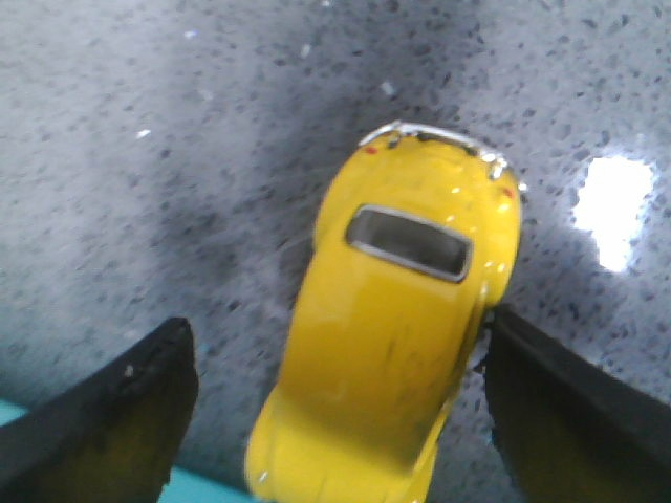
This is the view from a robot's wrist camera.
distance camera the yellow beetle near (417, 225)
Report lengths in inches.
I'd estimate 3.9 inches.
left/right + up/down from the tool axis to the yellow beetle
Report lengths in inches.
0.6 inches to the right and 1.5 inches up in the gripper's frame.
